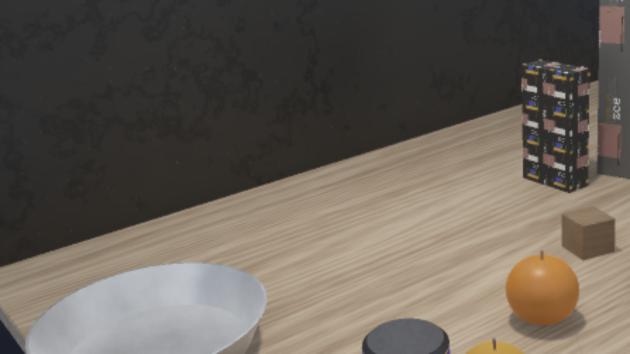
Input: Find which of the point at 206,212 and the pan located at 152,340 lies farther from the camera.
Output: the point at 206,212
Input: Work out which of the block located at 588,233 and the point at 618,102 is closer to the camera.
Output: the block located at 588,233
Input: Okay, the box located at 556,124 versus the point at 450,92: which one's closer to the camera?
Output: the box located at 556,124
